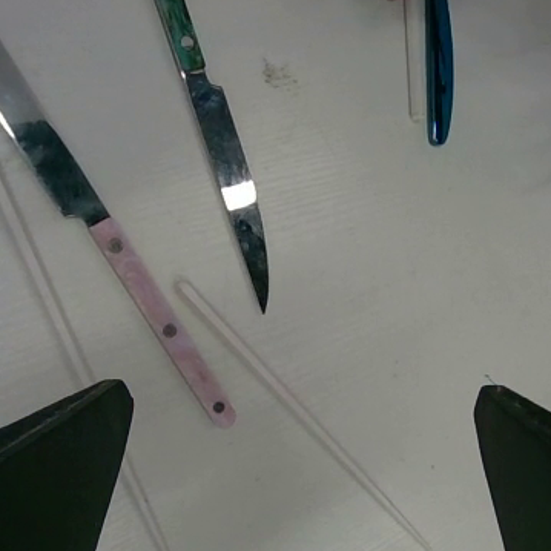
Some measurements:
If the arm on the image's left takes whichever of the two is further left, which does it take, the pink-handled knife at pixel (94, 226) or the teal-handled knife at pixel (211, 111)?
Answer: The pink-handled knife.
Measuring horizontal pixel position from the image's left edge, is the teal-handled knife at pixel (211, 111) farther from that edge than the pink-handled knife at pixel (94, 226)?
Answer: Yes.
